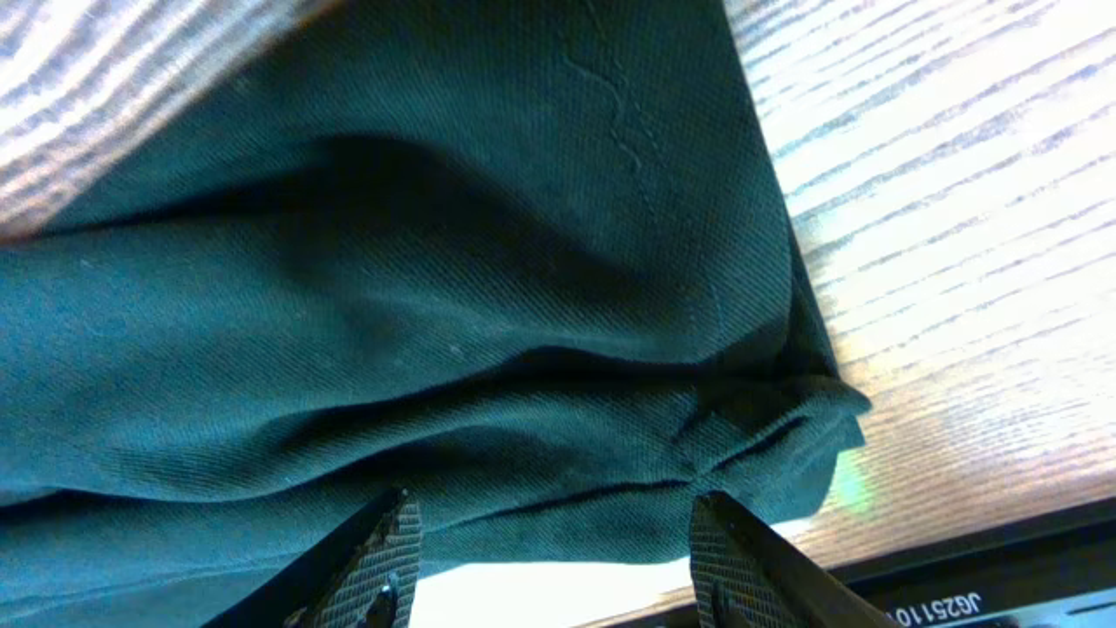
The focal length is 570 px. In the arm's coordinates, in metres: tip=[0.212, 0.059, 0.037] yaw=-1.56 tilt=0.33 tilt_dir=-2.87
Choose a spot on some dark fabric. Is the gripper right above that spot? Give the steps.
Dark fabric: at (428, 278)
Spot straight below the gripper: (542, 407)
Error right in the picture ~ -0.019 m
Error up in the picture ~ 0.032 m
Picture right, in the arm's axes = (cos(yaw), sin(yaw)) = (cos(-1.56), sin(-1.56)) = (0.011, -1.000)
Picture up, in the arm's axes = (-sin(yaw), cos(yaw)) = (1.000, 0.011)
Move = error right * picture right + error up * picture up = -0.019 * (0.011, -1.000) + 0.032 * (1.000, 0.011) = (0.032, 0.019) m
New position = tip + move = (0.212, 0.059) + (0.032, 0.019) = (0.244, 0.078) m
Length of the move = sqrt(0.032**2 + 0.019**2) = 0.037 m
Lined up (within 0.02 m)? 0.037 >= 0.02, so no
